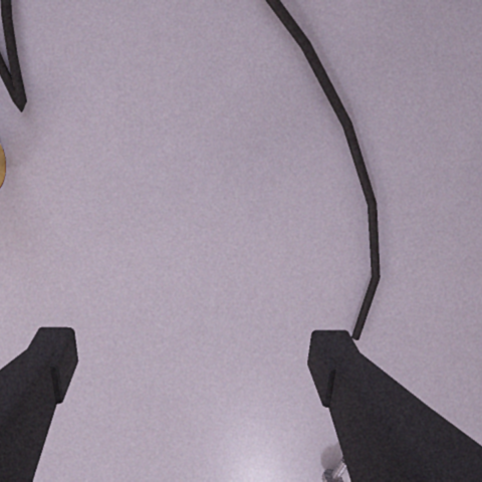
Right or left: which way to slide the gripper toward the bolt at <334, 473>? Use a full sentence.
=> Measured against the claw, the bolt at <334, 473> lies right.
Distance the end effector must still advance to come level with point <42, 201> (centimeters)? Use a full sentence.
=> The forward offset of point <42, 201> from the gripper's fingertips along the approach axis is 4.4 cm.
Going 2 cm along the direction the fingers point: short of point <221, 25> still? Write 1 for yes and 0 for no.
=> 1
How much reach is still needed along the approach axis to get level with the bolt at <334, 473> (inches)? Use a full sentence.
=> Counting only the direction the gripper points, the bolt at <334, 473> is ahead of the jaw tips by 1.4 in.
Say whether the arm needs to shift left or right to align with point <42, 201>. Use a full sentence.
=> To bring the tool in line with point <42, 201>, nudge it left.
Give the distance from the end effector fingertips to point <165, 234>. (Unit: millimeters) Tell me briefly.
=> Straight-line range from the fingertips to point <165, 234>: 47 mm.
